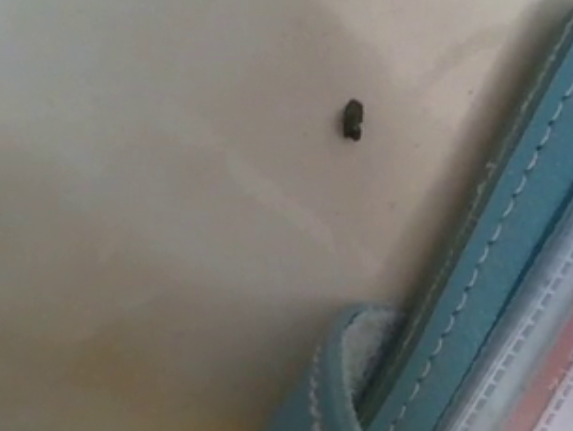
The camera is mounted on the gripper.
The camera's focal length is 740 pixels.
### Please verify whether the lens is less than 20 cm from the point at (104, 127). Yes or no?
yes

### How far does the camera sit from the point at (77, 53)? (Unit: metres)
I'd estimate 0.068 m.

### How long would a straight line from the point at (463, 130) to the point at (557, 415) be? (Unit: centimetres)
~3.7 cm

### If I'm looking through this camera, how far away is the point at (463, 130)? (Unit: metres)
0.083 m from the camera.

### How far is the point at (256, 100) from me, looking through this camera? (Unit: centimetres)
Around 7.4 cm.

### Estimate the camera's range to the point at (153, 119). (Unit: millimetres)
71 mm from the camera.

